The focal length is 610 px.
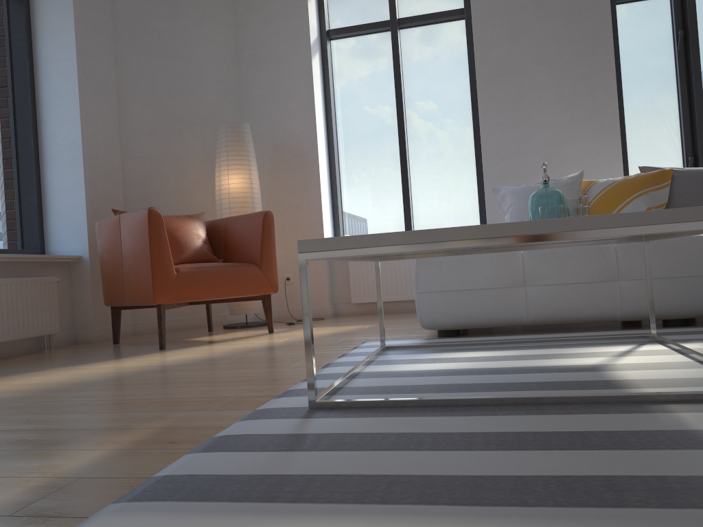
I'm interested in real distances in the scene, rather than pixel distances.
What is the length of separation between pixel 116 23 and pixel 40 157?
1.21m

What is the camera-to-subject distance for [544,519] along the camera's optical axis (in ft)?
2.60

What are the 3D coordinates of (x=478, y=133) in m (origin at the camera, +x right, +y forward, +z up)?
(1.05, 5.03, 1.07)

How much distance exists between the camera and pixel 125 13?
4.66 metres

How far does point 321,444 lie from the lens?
47.8 inches

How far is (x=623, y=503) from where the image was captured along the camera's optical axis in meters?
0.83

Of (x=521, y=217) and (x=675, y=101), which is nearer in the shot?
(x=521, y=217)

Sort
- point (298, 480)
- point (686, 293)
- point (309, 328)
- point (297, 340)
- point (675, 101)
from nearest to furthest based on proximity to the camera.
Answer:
point (298, 480), point (309, 328), point (686, 293), point (297, 340), point (675, 101)

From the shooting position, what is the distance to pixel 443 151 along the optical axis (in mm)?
5214

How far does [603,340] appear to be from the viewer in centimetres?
240

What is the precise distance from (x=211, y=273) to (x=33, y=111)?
187 cm

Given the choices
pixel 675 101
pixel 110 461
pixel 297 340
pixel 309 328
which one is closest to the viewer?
pixel 110 461

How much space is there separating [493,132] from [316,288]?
1.86m

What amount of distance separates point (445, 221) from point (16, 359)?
335 centimetres

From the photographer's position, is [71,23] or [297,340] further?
[71,23]

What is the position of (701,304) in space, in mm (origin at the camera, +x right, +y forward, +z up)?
(1544, 2688, -180)

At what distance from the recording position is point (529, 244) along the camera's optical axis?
92.0 inches

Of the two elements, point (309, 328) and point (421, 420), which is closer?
point (421, 420)

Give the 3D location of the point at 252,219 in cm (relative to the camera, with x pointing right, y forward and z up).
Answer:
(-64, 394, 28)

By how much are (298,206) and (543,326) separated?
8.02 ft

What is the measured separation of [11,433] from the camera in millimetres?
1572

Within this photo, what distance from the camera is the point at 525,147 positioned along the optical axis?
4619 millimetres

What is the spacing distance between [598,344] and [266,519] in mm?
1819
